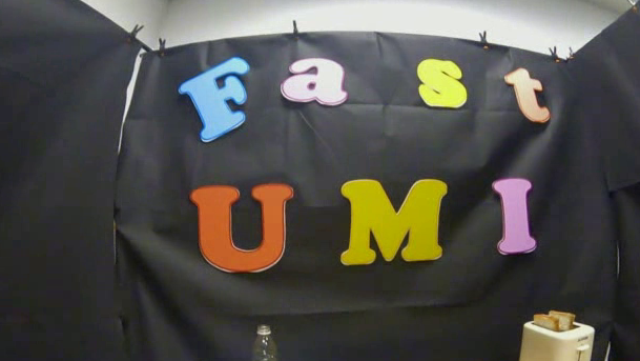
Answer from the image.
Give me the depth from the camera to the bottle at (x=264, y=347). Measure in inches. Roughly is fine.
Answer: Along the camera's viewing axis, the bottle at (x=264, y=347) is 26 inches out.
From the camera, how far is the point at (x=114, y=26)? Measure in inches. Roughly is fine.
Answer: The estimated depth of the point at (x=114, y=26) from the camera is 39 inches.
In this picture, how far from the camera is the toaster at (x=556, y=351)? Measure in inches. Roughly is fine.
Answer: The distance from the camera to the toaster at (x=556, y=351) is 22 inches.
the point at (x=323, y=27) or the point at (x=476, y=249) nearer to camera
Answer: Of the two, the point at (x=323, y=27) and the point at (x=476, y=249), the one nearest the camera is the point at (x=476, y=249).
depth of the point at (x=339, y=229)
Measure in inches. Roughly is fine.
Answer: The point at (x=339, y=229) sits 42 inches from the camera.
